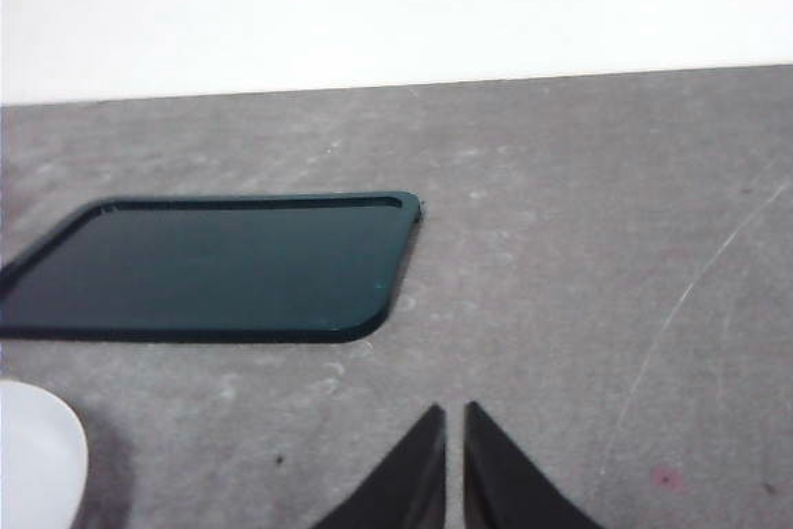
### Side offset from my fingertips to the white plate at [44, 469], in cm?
Left 17.7 centimeters.

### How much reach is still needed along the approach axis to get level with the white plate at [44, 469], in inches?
4.6 inches.

